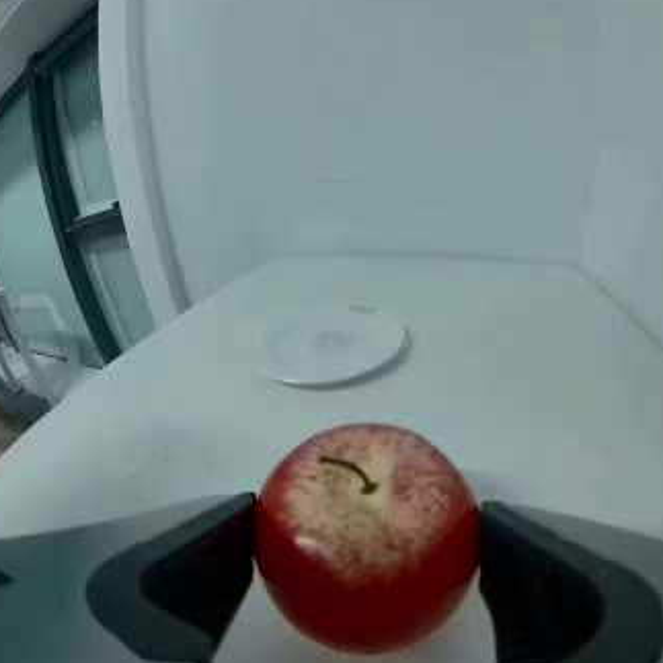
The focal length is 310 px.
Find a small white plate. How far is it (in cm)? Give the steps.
Location: (337, 349)
Endpoints: (268, 364), (405, 330)
Apparent size = sqrt((405 - 268)^2 + (364 - 330)^2) = 141 px
True size: about 13.9 cm
Depth = focal length * true size / apparent size = 310 * 13.9 / 141 = 30.6 cm
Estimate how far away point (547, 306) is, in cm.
36.5
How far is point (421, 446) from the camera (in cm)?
9.5
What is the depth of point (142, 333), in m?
1.39
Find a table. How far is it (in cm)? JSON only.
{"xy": [590, 358], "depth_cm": 26.9}
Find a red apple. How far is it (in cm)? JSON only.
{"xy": [368, 536], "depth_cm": 6.9}
